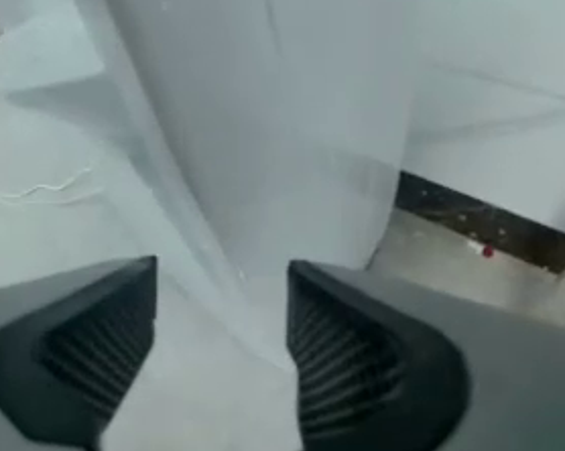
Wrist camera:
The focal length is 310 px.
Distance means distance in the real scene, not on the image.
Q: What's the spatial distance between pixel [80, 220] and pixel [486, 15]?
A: 0.823m
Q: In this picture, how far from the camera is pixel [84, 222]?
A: 0.629m
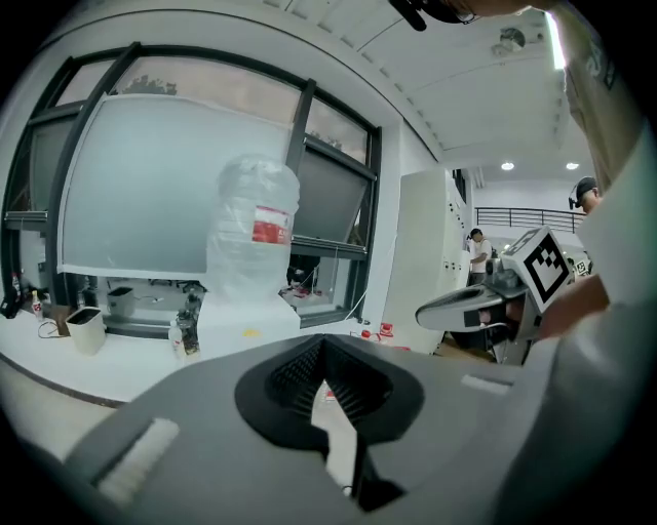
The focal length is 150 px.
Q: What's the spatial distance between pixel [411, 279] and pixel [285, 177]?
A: 1.195m
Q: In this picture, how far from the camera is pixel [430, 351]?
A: 1.284m
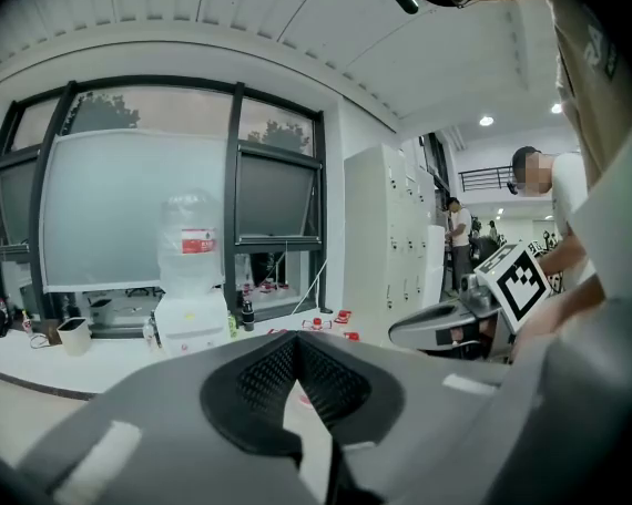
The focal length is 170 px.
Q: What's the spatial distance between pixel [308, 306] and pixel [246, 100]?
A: 2.216m
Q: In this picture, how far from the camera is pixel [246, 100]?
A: 1.193m
